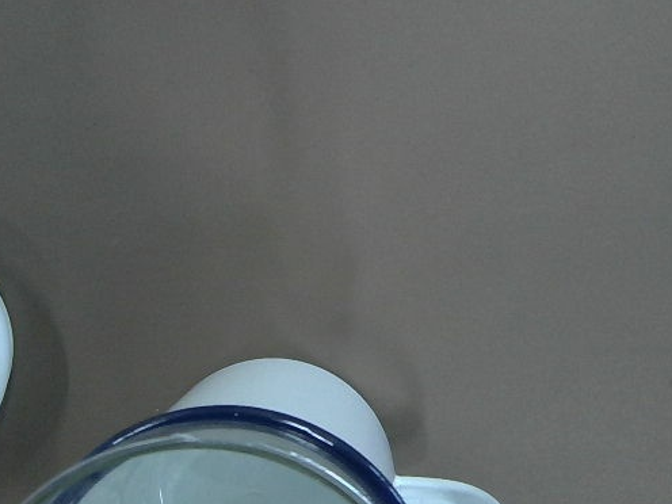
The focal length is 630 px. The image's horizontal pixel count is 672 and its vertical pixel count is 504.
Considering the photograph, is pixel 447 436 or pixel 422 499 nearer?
pixel 422 499

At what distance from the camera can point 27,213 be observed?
0.874ft

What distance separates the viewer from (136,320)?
265 mm

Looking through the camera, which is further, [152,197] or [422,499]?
[152,197]

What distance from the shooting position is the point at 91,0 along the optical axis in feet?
0.860

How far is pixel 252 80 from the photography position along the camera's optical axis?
260mm

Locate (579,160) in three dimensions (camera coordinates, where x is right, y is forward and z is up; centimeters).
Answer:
(10.0, 25.6, 3.8)

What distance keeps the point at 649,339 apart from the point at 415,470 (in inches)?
4.35

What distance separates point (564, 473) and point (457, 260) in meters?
0.098

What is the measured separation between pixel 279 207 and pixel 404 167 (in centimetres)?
5.4

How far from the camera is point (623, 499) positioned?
0.259 m

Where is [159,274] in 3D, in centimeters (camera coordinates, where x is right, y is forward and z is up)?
(-7.3, 26.4, -0.9)

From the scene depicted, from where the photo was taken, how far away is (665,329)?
0.841 ft

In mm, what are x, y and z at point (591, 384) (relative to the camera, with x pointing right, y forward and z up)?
(105, 258, -54)

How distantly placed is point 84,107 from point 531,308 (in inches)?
8.00

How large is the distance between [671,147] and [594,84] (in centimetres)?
4.1

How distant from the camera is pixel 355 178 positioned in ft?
0.852

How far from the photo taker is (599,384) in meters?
0.258

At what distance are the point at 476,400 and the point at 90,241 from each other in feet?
0.567

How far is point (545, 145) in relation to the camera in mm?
256
